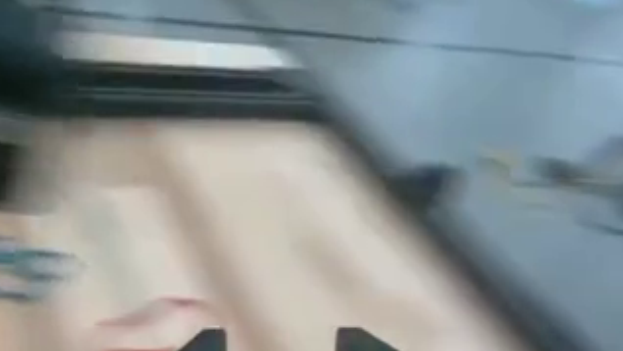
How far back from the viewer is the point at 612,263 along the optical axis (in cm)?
255.4

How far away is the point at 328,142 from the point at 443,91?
114.89 inches

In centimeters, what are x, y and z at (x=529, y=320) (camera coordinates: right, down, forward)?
(16.7, 11.4, 51.1)

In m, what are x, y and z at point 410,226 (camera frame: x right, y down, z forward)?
(0.087, 0.048, 0.594)

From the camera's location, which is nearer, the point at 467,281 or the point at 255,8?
the point at 467,281

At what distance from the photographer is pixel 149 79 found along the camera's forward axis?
0.637m

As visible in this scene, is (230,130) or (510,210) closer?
(230,130)

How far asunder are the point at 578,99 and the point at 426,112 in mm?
1275

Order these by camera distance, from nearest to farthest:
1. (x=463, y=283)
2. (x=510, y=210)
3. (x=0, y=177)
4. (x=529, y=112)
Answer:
1. (x=0, y=177)
2. (x=463, y=283)
3. (x=510, y=210)
4. (x=529, y=112)

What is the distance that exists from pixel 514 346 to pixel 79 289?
328 millimetres

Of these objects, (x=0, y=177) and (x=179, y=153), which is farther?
(x=179, y=153)

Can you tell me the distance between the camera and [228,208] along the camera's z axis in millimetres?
524

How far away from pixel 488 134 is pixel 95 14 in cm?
193.5

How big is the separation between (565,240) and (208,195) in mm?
2322

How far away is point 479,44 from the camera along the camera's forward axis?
429.3 centimetres

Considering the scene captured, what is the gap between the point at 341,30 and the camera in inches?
150.14

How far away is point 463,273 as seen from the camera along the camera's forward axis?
1.800 ft

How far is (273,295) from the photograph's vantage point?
0.455 metres

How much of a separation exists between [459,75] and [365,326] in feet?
11.327

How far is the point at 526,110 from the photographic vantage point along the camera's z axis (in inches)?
143.00

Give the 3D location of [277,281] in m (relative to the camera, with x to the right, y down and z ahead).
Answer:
(-0.026, 0.079, 0.469)

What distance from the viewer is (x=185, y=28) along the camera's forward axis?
3.156 meters

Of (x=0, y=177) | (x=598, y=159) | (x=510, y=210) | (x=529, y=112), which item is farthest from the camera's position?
(x=529, y=112)
